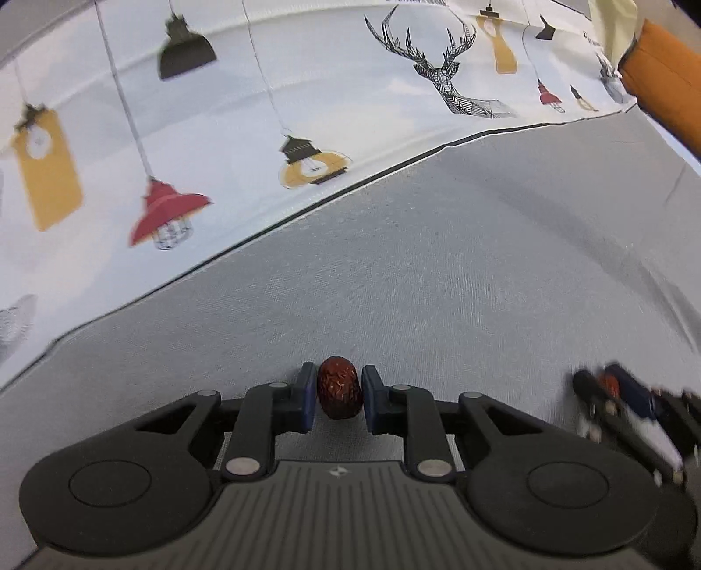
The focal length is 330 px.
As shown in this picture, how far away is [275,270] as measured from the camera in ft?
0.725

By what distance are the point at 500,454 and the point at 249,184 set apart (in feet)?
0.888

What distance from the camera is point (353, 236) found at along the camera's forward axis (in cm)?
23.6

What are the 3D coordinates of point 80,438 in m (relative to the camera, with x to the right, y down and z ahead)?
(-0.175, 0.097, 0.148)

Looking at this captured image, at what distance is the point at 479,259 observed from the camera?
220 mm

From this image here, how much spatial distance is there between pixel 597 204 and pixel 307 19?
36.1cm

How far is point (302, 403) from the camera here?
102 millimetres

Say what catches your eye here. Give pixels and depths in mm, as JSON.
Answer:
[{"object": "grey cloth", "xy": [438, 285], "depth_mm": 209}]

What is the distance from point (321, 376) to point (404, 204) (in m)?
0.166

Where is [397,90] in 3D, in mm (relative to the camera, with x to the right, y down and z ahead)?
(66, -239, 328)

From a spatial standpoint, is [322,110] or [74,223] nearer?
[74,223]

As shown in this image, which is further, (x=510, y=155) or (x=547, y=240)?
(x=510, y=155)

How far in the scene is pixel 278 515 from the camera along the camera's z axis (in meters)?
0.047

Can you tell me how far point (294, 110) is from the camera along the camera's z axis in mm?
291

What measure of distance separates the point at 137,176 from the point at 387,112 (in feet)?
0.872

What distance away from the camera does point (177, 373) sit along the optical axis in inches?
7.03

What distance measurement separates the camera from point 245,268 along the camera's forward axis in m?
0.222

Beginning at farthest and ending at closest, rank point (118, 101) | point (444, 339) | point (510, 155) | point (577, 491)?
point (510, 155)
point (118, 101)
point (444, 339)
point (577, 491)
